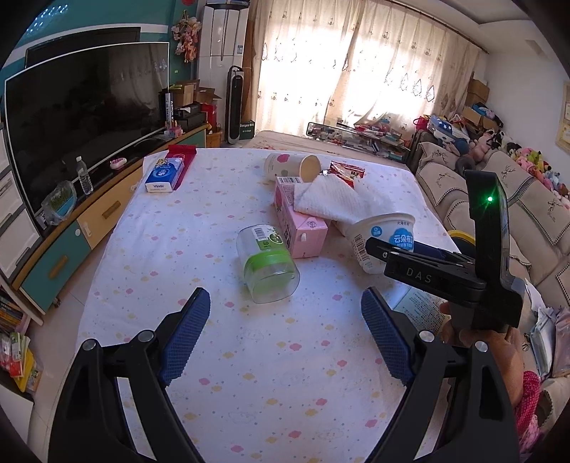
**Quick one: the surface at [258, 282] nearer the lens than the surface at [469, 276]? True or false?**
False

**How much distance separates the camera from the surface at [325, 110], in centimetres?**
247.1 centimetres

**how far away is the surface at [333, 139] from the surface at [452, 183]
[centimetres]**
146.8 centimetres

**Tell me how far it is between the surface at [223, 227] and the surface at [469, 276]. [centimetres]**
28.6 centimetres

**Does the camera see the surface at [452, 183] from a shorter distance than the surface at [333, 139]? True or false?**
True

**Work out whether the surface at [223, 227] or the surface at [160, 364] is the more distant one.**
The surface at [223, 227]

